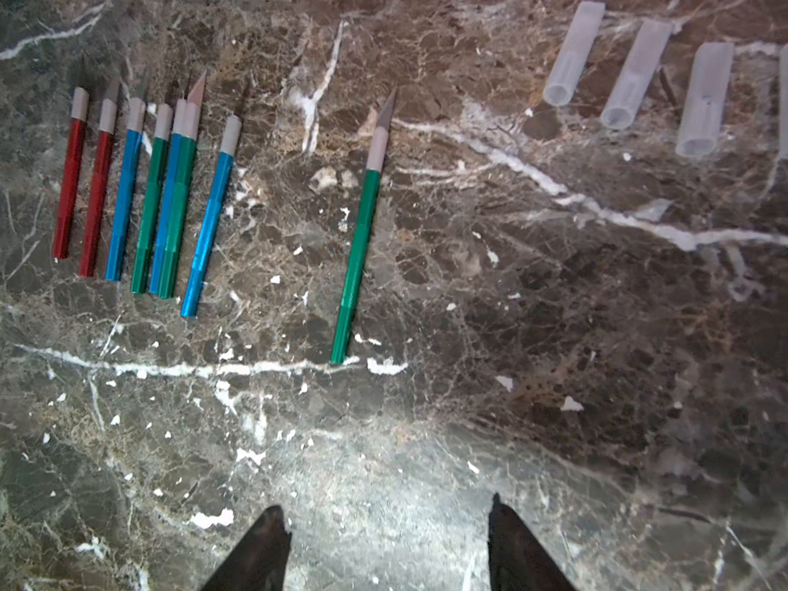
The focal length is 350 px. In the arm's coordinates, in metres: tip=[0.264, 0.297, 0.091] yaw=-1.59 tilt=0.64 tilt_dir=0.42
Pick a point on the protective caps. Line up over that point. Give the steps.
Protective caps: pixel (705, 98)
Where the gripper would land: (434, 452)
Error right in the image ~ 0.110 m
Error up in the image ~ 0.137 m
Image right, in the arm's axes = (cos(yaw), sin(yaw)) = (cos(-1.59), sin(-1.59)) = (-0.019, -1.000)
Image up, in the arm's axes = (-sin(yaw), cos(yaw)) = (1.000, -0.019)
Move = error right * image right + error up * image up = 0.110 * (-0.019, -1.000) + 0.137 * (1.000, -0.019) = (0.135, -0.113) m
New position = tip + move = (0.264, 0.297) + (0.135, -0.113) = (0.399, 0.184) m
Length of the move = sqrt(0.135**2 + (-0.113)**2) = 0.176 m
Lined up already (within 0.02 m)? 0.176 >= 0.02, so no
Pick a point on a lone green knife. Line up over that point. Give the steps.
Lone green knife: pixel (360, 238)
Where the gripper would land: (434, 452)
Error right in the image ~ -0.036 m
Error up in the image ~ 0.100 m
Image right, in the arm's axes = (cos(yaw), sin(yaw)) = (cos(-1.59), sin(-1.59)) = (-0.019, -1.000)
Image up, in the arm's axes = (-sin(yaw), cos(yaw)) = (1.000, -0.019)
Move = error right * image right + error up * image up = -0.036 * (-0.019, -1.000) + 0.100 * (1.000, -0.019) = (0.101, 0.034) m
New position = tip + move = (0.264, 0.297) + (0.101, 0.034) = (0.365, 0.331) m
Length of the move = sqrt(0.101**2 + 0.034**2) = 0.107 m
Lined up already (within 0.02 m)? 0.107 >= 0.02, so no
